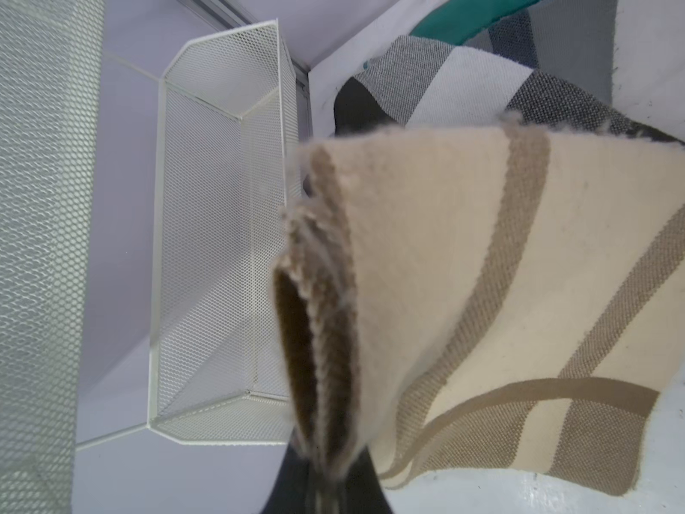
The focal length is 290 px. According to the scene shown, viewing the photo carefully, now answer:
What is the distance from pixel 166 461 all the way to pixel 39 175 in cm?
26.5

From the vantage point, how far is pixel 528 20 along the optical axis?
0.879 ft

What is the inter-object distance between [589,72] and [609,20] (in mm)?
47

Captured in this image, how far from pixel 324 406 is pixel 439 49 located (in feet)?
0.951

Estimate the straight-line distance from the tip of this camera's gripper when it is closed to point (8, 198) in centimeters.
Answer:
17.3

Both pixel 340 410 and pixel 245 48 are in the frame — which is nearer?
pixel 340 410

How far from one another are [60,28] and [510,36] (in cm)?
34.2

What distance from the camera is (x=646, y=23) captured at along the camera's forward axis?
0.253 m

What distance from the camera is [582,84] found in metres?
0.264

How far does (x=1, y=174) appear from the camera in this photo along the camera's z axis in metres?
0.129

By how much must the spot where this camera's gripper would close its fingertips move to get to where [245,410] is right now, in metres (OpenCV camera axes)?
(-0.090, 0.088, 0.179)

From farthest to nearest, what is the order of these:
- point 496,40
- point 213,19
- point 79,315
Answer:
point 213,19, point 496,40, point 79,315

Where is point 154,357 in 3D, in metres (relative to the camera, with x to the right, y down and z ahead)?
(-0.171, 0.086, 0.256)

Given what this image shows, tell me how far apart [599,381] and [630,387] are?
23 millimetres

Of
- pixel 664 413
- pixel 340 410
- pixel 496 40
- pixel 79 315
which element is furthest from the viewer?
pixel 496 40

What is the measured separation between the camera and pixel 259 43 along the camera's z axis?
0.262m

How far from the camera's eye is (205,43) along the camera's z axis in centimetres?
25.9

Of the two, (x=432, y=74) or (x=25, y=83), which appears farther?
(x=432, y=74)

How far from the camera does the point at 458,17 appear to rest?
0.318 metres

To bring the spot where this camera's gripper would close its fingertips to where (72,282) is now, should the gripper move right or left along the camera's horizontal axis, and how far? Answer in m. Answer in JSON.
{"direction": "left", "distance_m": 0.121}

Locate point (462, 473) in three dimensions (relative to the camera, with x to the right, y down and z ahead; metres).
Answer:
(0.125, 0.212, 0.308)

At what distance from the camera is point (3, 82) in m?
0.134

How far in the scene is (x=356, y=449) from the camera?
0.229 feet

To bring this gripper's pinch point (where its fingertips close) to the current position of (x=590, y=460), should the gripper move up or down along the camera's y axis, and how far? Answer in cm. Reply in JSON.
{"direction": "down", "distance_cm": 9.7}

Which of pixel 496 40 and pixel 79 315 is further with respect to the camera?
pixel 496 40

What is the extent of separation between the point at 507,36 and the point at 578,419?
1.023 ft

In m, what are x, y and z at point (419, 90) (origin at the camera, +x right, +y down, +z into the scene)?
(0.071, -0.145, 0.267)
